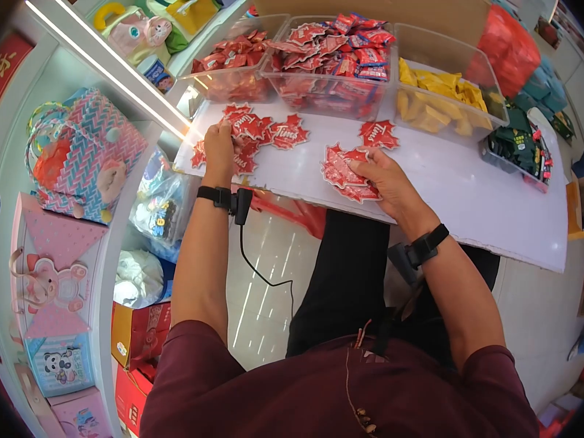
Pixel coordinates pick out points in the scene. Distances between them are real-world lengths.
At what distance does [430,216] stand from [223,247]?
34.3 cm

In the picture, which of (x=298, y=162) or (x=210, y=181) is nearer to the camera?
(x=210, y=181)

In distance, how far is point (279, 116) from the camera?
50.2cm

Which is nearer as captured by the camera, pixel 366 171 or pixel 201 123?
pixel 366 171

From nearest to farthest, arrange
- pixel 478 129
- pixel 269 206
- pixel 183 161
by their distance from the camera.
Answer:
pixel 478 129, pixel 183 161, pixel 269 206

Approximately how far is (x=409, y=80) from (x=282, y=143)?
1.028ft

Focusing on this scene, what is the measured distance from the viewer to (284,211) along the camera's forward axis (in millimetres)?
783

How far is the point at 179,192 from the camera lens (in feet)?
2.159

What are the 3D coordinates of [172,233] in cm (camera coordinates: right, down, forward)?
(-36.5, 4.4, 61.8)

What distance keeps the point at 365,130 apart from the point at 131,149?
52.1 centimetres

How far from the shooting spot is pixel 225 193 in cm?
38.5

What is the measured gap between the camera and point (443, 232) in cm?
27.9

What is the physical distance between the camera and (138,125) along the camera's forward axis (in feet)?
1.407

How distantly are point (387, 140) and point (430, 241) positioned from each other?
0.802 ft

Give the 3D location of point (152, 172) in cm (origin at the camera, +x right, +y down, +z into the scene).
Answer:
(-42.0, -13.9, 57.3)

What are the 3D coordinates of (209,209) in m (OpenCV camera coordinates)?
(-0.137, -0.015, 0.356)

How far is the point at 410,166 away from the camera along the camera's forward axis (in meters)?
0.420

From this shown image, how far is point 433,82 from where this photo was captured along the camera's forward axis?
0.349m

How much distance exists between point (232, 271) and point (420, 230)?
1080 millimetres

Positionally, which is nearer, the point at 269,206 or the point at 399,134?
the point at 399,134

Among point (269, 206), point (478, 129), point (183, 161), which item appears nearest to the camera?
point (478, 129)

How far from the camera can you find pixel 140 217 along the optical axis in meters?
0.585

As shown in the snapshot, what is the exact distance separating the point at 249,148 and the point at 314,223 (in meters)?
0.355
